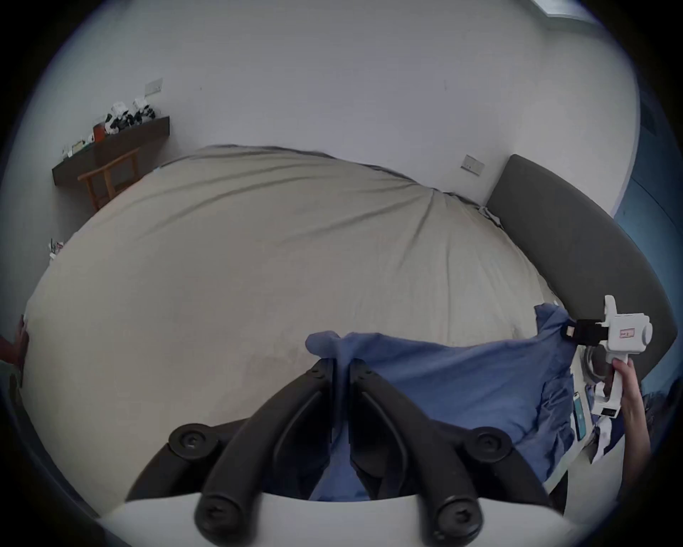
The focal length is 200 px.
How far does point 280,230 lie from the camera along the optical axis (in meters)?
0.435

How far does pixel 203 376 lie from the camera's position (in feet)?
0.644

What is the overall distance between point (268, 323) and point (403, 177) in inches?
46.33

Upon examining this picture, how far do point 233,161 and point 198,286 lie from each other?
0.719m

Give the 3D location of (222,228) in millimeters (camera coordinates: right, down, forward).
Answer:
(-269, -104, 399)

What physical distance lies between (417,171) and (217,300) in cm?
125.8

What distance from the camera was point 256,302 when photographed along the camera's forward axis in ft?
0.971

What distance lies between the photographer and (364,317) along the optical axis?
324 mm

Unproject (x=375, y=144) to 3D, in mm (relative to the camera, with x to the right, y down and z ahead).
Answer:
(194, -744, 993)

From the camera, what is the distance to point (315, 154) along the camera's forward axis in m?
1.031

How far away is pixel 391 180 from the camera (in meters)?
0.972

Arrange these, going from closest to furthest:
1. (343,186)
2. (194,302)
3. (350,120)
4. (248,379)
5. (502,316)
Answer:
(248,379)
(194,302)
(502,316)
(343,186)
(350,120)

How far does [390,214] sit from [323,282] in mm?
399

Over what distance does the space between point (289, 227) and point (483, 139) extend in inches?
52.87

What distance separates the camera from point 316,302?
32.4cm

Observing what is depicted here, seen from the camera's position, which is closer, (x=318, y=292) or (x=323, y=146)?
(x=318, y=292)

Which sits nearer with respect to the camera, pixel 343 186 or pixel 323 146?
pixel 343 186

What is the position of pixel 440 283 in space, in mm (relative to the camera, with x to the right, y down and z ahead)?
(231, 21, 436)

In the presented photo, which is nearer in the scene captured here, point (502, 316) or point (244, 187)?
point (502, 316)

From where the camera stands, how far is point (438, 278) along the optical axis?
44.7 cm

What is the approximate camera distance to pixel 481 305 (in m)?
0.418

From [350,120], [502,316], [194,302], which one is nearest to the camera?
[194,302]

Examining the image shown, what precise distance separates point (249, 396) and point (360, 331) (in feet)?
0.604
